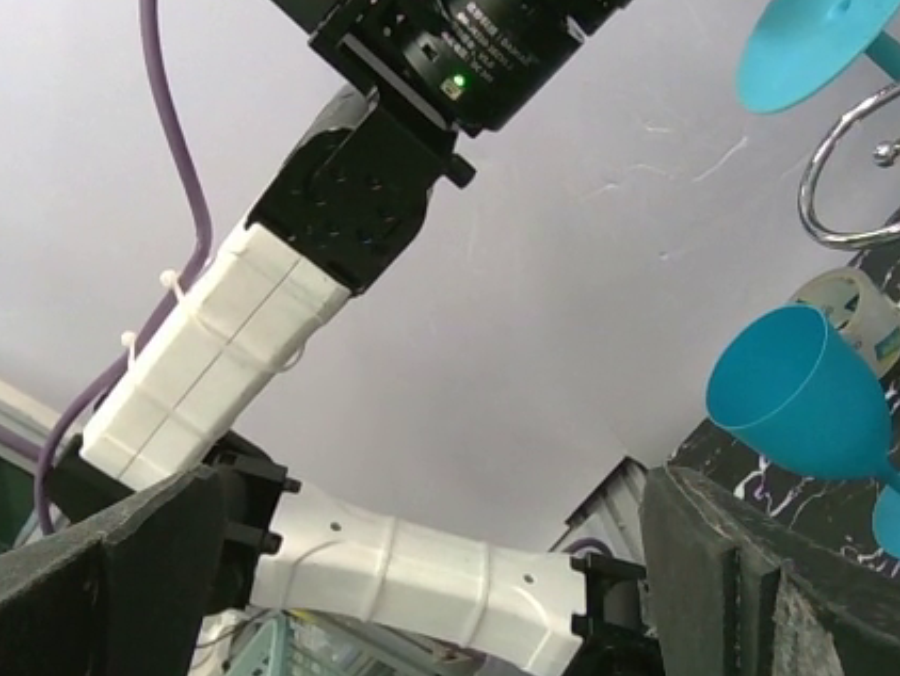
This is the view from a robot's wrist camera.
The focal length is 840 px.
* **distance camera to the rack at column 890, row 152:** 194 mm
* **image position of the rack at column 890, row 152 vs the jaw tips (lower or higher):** higher
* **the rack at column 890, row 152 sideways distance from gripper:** right by 106 mm
